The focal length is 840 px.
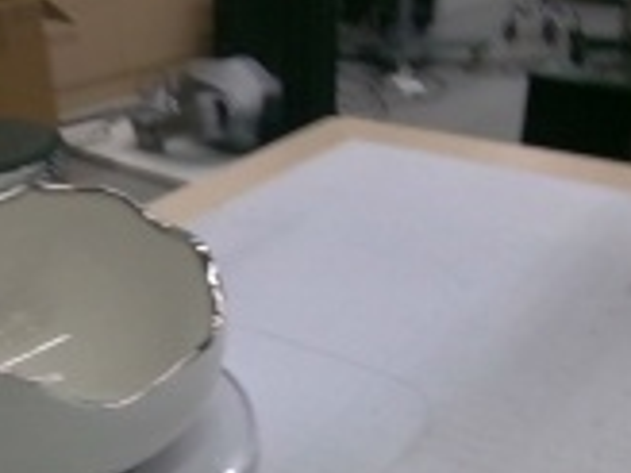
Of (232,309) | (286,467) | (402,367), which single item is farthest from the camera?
(232,309)

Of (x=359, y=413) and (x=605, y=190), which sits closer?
(x=359, y=413)

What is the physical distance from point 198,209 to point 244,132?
1.918 m

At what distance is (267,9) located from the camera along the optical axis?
10.842 feet

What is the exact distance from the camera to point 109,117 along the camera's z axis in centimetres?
301.2

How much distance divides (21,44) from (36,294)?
6.803 ft

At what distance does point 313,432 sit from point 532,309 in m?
0.174

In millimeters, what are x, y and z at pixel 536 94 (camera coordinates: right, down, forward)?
(609, -390, 2404)

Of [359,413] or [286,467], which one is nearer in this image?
[286,467]

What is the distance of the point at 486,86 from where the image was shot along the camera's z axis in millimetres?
3620

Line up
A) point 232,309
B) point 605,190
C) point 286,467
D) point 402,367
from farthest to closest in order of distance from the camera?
point 605,190 → point 232,309 → point 402,367 → point 286,467

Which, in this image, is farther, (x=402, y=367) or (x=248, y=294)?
(x=248, y=294)

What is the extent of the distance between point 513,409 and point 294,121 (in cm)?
129.5

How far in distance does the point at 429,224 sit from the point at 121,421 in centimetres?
35.3

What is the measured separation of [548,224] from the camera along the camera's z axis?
60.1 centimetres

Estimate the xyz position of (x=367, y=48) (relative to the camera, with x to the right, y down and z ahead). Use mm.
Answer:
(236, -882, 4053)

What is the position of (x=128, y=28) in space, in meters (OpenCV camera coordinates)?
(-0.705, -0.776, 3.165)

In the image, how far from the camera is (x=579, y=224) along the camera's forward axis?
1.974ft

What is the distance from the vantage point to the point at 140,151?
8.727 ft

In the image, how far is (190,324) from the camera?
0.340 metres

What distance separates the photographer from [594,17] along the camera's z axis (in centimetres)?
494.4

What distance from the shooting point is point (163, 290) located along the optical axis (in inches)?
13.89

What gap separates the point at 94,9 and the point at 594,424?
2917mm
